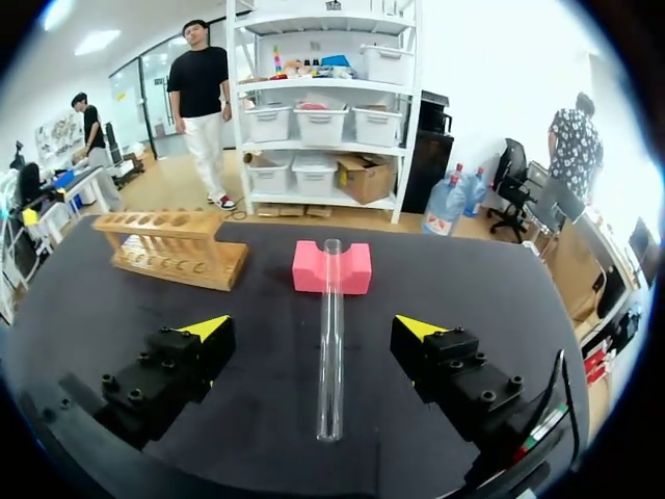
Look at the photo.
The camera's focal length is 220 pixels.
Figure out whether pixel (323,210) or the pink block @ (356,271) is nearer the camera.
1: pixel (323,210) 2: the pink block @ (356,271)
Answer: 2
Answer this for the image: pixel (159,218) closer to the camera than pixel (261,236)?
1: Yes 2: No
Answer: 1
I'm wondering how far the pink block @ (356,271) is from pixel (217,135).
1: 3.331 meters 2: 11.742 meters 3: 6.254 meters 4: 1.774 meters
Answer: 4
Work out which of pixel (217,135) and pixel (364,371) is closer to the camera.
1: pixel (364,371) 2: pixel (217,135)
Answer: 1
Could you tell me how far apart pixel (159,218) and pixel (364,371) really are?
1: 0.688 meters 2: 0.262 meters 3: 0.425 meters 4: 0.162 meters
Answer: 2
How far away does pixel (341,104) sit from the point where this was shot?
1: 1.040 meters 2: 1.783 meters 3: 3.056 meters
Answer: 1
Tell me if pixel (450,202) is nearer to the camera than 2 meters.
1: No 2: Yes
Answer: 2
